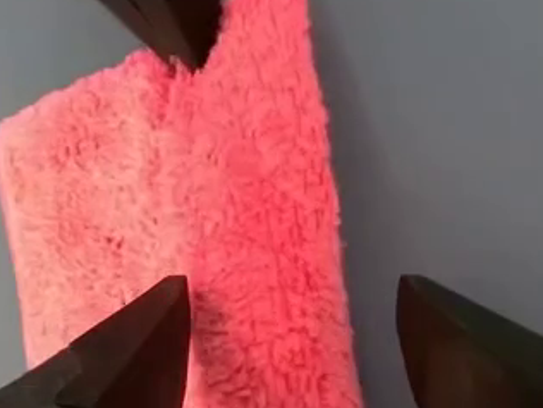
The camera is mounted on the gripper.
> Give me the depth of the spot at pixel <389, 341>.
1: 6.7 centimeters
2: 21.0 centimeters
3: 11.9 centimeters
3
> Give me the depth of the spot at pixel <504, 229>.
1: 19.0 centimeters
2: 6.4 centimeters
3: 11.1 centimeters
3
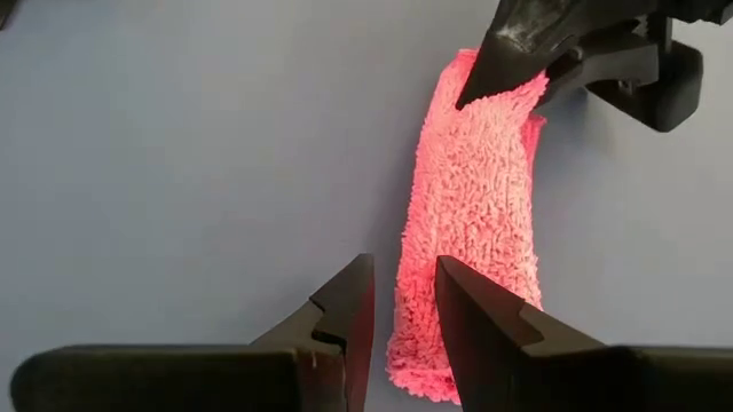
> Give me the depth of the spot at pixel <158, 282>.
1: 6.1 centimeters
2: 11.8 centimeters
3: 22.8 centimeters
2
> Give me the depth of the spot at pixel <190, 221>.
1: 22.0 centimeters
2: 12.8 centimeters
2
